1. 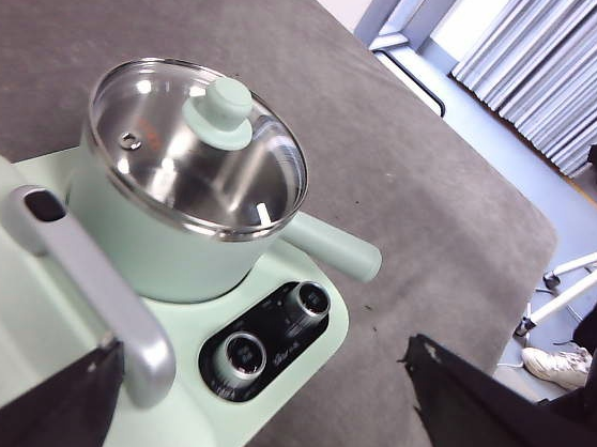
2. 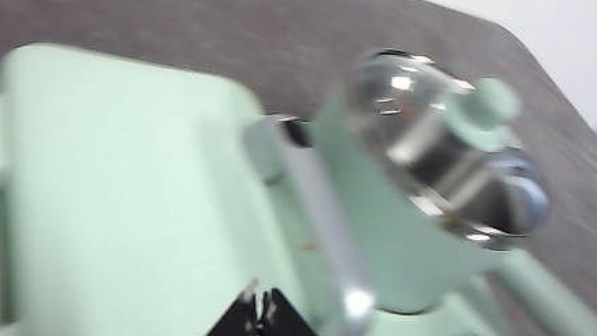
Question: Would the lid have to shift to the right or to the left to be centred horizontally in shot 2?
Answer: Left

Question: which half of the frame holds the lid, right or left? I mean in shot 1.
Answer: Left

